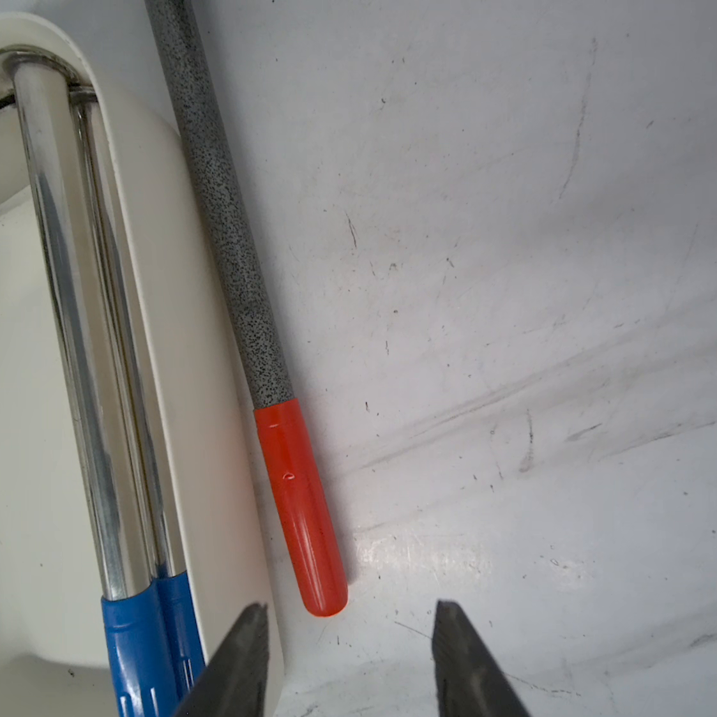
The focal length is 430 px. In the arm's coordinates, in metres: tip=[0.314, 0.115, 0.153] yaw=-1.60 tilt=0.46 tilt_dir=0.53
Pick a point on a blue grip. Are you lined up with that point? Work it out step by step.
Blue grip: pixel (136, 634)
Spot straight below the gripper: (421, 464)
Gap right in the picture ~ -0.130 m
Gap up in the picture ~ -0.072 m
Picture right, in the arm's axes = (cos(yaw), sin(yaw)) = (cos(-1.60), sin(-1.60)) = (-0.029, -1.000)
Picture up, in the arm's axes = (-sin(yaw), cos(yaw)) = (1.000, -0.029)
Move = gap right * picture right + gap up * picture up = -0.130 * (-0.029, -1.000) + (-0.072) * (1.000, -0.029) = (-0.068, 0.132) m
New position = tip + move = (0.314, 0.115) + (-0.068, 0.132) = (0.246, 0.247) m
Distance to move = sqrt((-0.068)**2 + 0.132**2) = 0.148 m
Lined up (within 0.02 m)? 0.148 >= 0.02, so no
